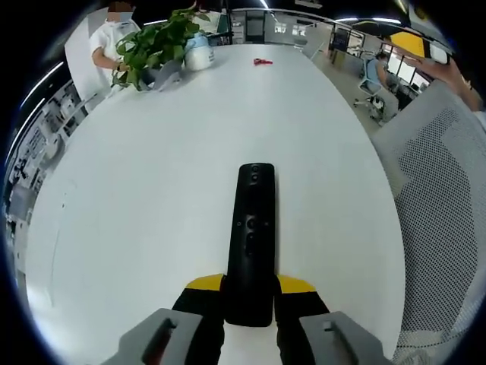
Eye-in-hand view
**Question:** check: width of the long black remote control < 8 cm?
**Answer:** yes

